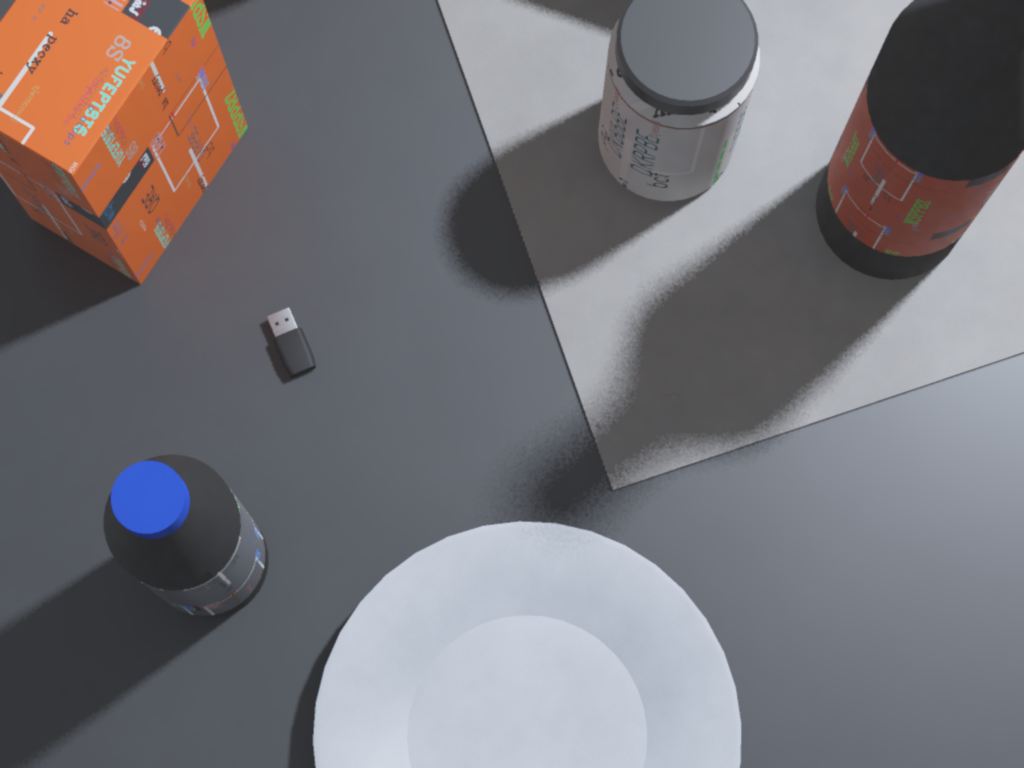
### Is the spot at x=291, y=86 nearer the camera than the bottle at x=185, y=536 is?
no

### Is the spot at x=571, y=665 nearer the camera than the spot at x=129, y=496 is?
no

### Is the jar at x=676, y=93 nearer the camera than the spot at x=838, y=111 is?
yes

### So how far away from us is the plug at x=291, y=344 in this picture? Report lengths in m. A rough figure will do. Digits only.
1.00

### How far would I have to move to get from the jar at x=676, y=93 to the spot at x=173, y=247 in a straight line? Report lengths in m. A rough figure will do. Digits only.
0.28

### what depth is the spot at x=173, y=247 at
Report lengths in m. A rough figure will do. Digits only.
1.02

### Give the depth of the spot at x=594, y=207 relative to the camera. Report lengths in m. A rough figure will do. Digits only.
1.02

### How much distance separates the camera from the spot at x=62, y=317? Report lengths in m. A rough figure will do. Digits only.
1.01

